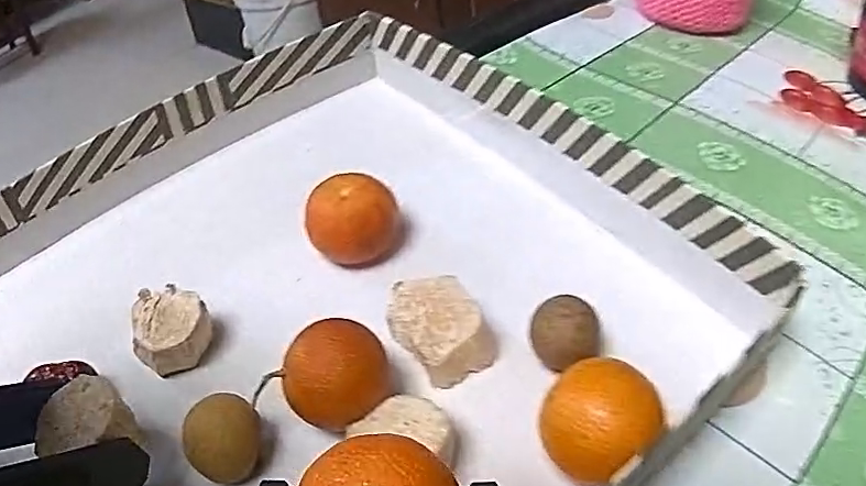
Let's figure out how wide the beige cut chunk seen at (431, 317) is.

0.024 m

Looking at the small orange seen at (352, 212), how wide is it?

0.031 m

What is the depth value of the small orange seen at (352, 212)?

0.219 m

